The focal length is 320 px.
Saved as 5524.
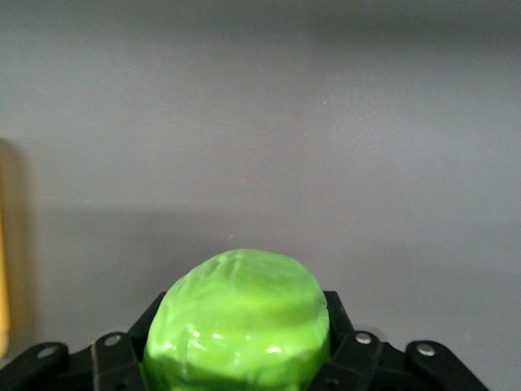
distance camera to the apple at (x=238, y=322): 0.116 m
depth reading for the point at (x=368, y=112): 0.328 m
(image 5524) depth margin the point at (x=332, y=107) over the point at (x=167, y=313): 0.206 m
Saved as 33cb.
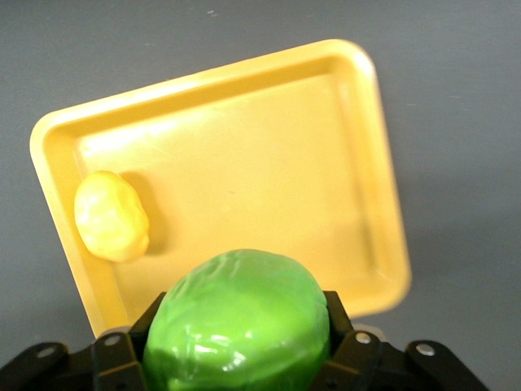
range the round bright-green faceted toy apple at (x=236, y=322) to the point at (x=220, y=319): 0.006 m
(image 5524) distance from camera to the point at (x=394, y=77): 0.323 m
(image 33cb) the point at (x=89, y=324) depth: 0.352 m
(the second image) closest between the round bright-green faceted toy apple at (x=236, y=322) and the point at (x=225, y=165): the round bright-green faceted toy apple at (x=236, y=322)
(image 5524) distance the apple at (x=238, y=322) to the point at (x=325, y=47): 0.296 m
